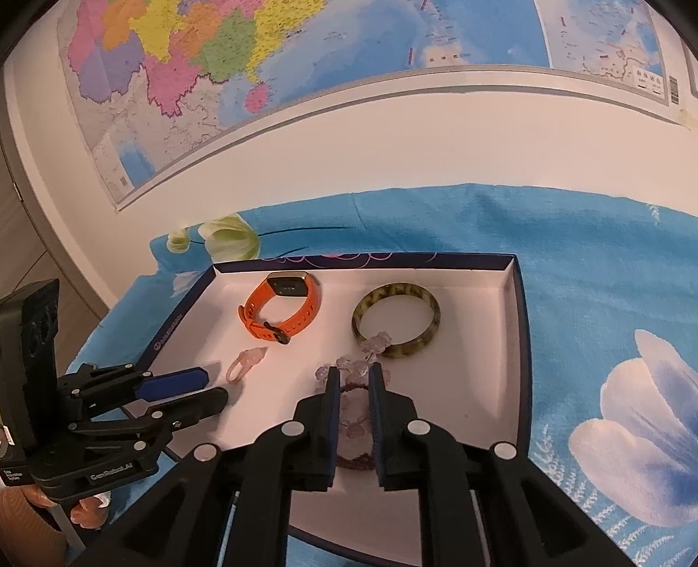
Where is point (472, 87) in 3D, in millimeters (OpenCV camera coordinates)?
(100, -164, 176)

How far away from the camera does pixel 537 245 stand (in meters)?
0.21

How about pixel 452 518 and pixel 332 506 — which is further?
pixel 332 506

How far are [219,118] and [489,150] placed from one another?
11.50 inches

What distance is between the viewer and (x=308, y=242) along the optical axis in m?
0.31

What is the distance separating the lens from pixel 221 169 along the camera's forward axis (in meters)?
0.32

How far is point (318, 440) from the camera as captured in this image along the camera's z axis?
0.07 metres

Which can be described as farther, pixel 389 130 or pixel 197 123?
pixel 197 123

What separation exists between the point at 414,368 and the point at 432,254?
0.08m

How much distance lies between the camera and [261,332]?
0.21 metres

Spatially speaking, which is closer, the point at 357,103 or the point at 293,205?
the point at 357,103

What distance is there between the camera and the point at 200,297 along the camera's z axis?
0.28 metres

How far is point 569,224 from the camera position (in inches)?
7.49

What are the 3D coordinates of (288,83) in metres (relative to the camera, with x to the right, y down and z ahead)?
(-0.059, -0.198, 0.223)

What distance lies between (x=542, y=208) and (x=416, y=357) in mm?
173

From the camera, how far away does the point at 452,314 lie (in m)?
0.18

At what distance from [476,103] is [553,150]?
7.9 centimetres
